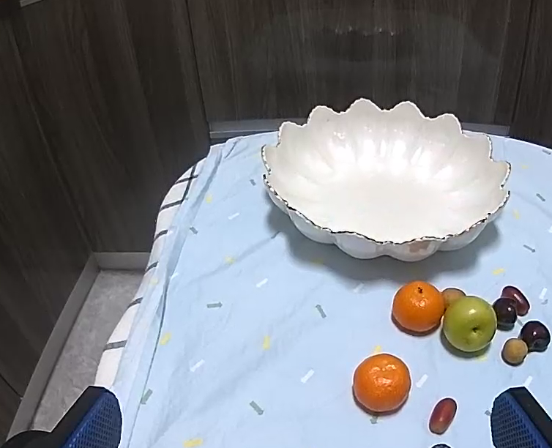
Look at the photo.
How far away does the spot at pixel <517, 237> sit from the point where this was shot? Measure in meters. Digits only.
0.465

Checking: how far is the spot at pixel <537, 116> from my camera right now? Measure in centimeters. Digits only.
74.0

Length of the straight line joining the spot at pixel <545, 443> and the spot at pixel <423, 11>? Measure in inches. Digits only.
29.0

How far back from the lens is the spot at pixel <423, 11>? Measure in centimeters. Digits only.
66.2

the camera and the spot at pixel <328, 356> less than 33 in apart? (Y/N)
Y.

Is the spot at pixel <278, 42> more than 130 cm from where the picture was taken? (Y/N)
N.

